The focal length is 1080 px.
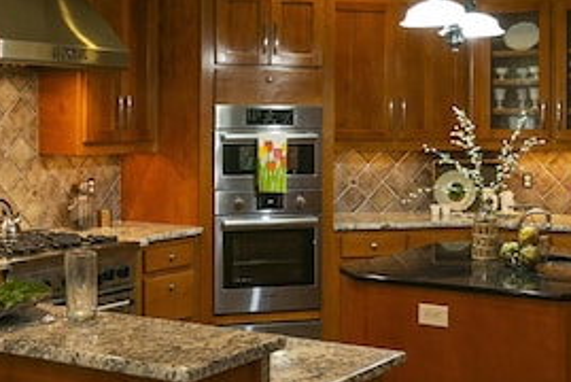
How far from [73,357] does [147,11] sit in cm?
416

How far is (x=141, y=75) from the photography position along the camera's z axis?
6162 millimetres

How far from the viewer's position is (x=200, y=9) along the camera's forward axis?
615cm

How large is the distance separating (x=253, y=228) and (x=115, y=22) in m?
1.41

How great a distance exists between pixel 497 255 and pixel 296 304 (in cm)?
200

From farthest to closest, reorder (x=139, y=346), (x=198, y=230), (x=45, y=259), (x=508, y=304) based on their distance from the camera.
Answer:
(x=198, y=230) → (x=45, y=259) → (x=508, y=304) → (x=139, y=346)

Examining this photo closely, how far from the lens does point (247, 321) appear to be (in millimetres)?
6267

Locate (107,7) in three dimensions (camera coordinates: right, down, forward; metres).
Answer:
(-0.97, -1.00, 5.90)

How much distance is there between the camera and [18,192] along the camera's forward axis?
5.72 meters

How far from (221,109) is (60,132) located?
96 centimetres

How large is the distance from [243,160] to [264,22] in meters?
0.81

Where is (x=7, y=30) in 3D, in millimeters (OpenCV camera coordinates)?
(-1276, -733, 4948)

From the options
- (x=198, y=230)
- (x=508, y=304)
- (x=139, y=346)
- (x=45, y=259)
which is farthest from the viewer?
(x=198, y=230)

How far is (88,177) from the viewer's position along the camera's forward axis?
6.21 m

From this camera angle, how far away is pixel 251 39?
20.6 feet

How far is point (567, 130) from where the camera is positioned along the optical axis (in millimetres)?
6838

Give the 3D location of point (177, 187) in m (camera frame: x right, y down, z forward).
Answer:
(-0.63, -0.02, 6.22)

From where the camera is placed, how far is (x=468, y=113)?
7180mm

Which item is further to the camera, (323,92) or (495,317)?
(323,92)

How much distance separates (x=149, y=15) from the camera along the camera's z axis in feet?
20.3

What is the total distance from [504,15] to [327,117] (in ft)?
4.89

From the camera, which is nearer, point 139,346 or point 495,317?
point 139,346
